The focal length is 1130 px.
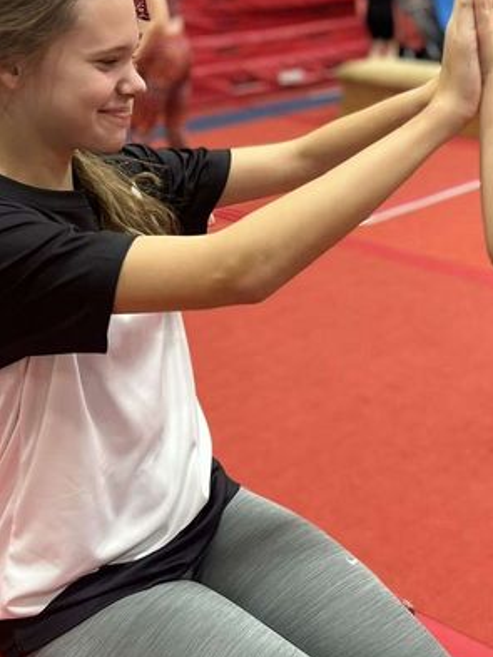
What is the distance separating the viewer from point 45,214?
1382 millimetres

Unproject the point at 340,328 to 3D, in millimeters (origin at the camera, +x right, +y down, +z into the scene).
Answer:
(342, -1, 4097)

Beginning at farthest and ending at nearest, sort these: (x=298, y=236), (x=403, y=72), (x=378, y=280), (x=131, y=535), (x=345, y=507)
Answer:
(x=403, y=72), (x=378, y=280), (x=345, y=507), (x=131, y=535), (x=298, y=236)

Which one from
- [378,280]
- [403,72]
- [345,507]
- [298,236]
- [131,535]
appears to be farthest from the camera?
[403,72]

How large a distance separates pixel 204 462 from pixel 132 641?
0.29 m

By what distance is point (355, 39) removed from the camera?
926 cm

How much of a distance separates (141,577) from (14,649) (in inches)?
7.5

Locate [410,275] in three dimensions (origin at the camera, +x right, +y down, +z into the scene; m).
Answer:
(0.67, -0.22, 4.60)

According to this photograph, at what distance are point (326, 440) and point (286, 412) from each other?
236 millimetres

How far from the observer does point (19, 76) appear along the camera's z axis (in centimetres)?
135

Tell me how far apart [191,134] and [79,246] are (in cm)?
632

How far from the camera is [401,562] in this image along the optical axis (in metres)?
2.68

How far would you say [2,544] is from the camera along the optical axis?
1482mm

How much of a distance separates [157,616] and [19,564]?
0.19 m

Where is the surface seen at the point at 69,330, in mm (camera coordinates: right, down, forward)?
(-190, 1, 1257)

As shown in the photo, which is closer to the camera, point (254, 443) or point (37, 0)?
point (37, 0)

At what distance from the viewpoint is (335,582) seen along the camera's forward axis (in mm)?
1546

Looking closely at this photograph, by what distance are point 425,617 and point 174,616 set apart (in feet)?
3.93

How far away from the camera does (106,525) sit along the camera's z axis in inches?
57.2

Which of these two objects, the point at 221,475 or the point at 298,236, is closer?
the point at 298,236

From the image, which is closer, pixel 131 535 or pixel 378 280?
pixel 131 535

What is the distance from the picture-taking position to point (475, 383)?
3.59m

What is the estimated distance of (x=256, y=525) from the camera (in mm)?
1634
